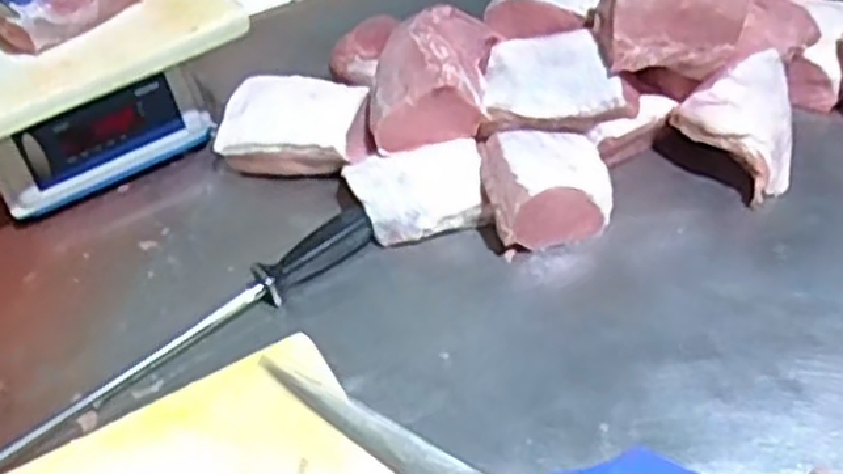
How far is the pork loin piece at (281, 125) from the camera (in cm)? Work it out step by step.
Edges: (213, 139), (365, 144)
True size ≈ 16.6 cm
Apparent size = √((365 - 213)² + (144 - 139)²) = 152 px
Focal length ≈ 920 px
Depth = focal length × true size / apparent size = 920 × 16.6 / 152 = 100.5 cm
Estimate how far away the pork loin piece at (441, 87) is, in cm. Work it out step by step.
Edges: (433, 5), (433, 144)
True size ≈ 14.3 cm
Apparent size = 144 - 5 = 139 px
Depth = focal length × true size / apparent size = 920 × 14.3 / 139 = 94.6 cm
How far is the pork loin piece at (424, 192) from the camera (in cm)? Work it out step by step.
Edges: (346, 184), (481, 156)
True size ≈ 13.6 cm
Apparent size = √((481 - 346)² + (184 - 156)²) = 138 px
Depth = focal length × true size / apparent size = 920 × 13.6 / 138 = 90.7 cm
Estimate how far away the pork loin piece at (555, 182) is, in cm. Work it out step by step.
Edges: (484, 191), (613, 191)
True size ≈ 12.6 cm
Apparent size = 613 - 484 = 129 px
Depth = focal length × true size / apparent size = 920 × 12.6 / 129 = 89.9 cm
